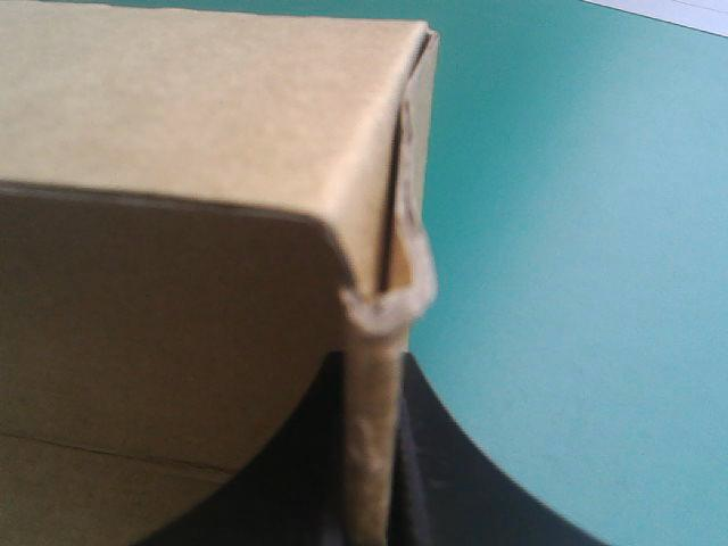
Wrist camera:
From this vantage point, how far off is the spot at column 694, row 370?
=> 0.250 metres
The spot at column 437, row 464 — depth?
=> 0.078 metres
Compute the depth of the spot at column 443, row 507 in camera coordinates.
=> 0.067 metres
